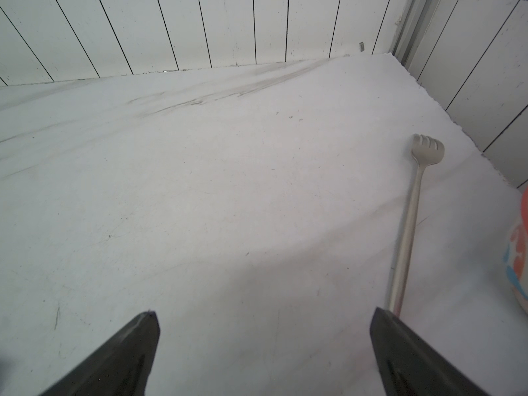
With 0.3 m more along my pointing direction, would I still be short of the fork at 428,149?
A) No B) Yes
A
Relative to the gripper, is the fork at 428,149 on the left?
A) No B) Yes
A
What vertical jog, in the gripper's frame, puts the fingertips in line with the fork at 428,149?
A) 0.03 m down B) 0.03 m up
B
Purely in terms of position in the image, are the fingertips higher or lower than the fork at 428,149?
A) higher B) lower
B
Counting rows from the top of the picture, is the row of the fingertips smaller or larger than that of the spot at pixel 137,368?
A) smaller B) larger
A
